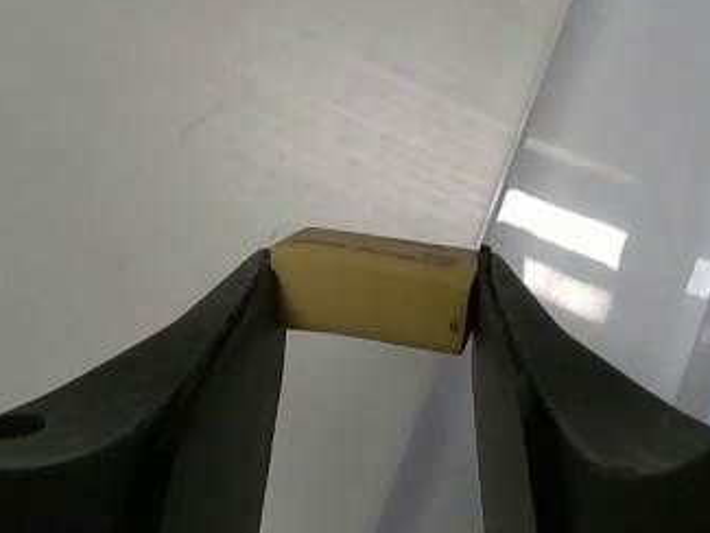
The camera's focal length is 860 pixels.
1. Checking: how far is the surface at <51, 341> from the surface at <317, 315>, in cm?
21.0 centimetres.
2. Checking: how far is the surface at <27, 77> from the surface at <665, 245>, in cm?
23.9 centimetres.
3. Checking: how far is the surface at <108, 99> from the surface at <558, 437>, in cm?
27.6 centimetres.
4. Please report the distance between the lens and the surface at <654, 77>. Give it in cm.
28.7 centimetres.
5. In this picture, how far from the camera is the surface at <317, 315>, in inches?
5.3 inches.
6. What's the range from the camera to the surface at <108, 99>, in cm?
31.6 centimetres.
